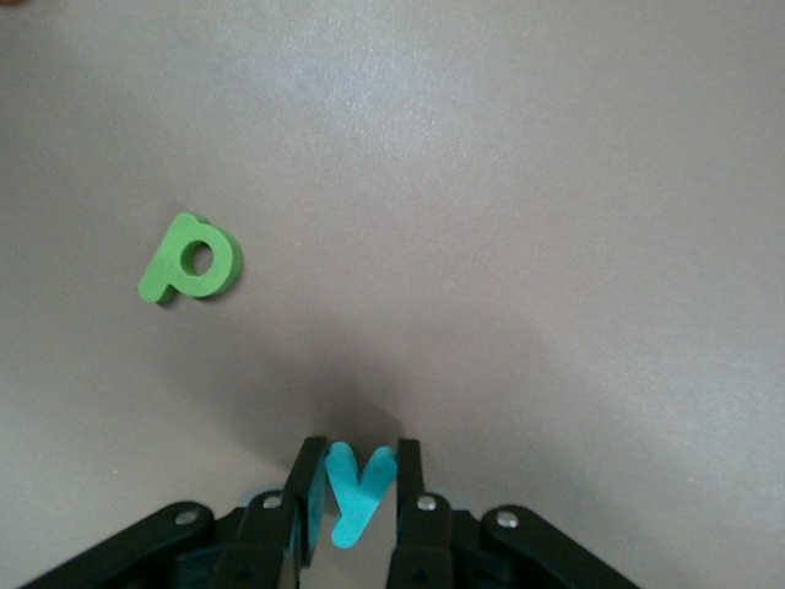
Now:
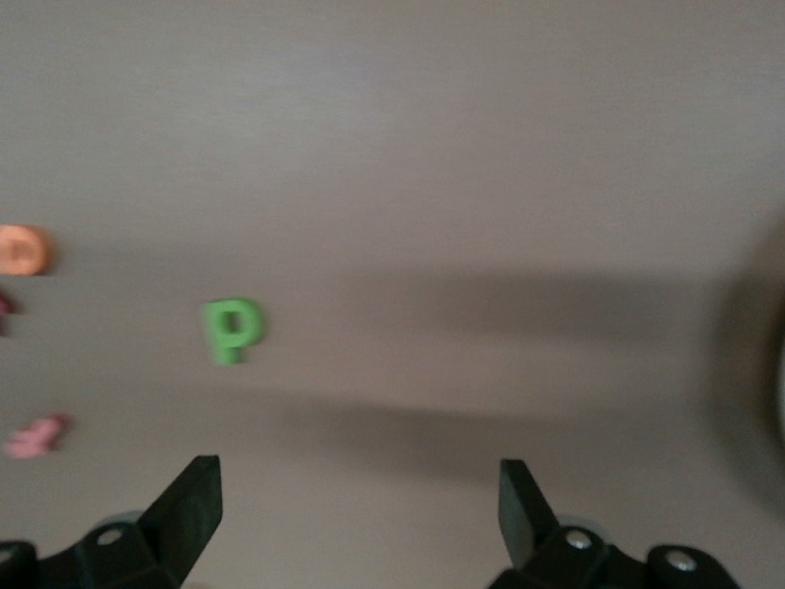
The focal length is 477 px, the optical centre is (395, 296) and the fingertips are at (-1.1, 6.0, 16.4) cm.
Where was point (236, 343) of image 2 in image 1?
[182, 286]
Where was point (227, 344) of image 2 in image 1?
[172, 279]
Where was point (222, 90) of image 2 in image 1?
out of view
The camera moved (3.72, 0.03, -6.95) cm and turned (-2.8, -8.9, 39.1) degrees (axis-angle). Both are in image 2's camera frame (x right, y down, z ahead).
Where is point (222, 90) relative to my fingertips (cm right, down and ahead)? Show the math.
Match in image 1: out of view, so can't triangulate
Estimated depth ≈ 21.6 cm
Right of the camera ≈ -7.9 cm
Down from the camera ≈ -9.5 cm
From the fingertips = (right, down, depth) - fingertips = (-7.9, -9.5, 21.6) - (-1.1, 6.0, 16.4) = (-6.8, -15.5, 5.2) cm
Would closing now pinch that exact spot? no
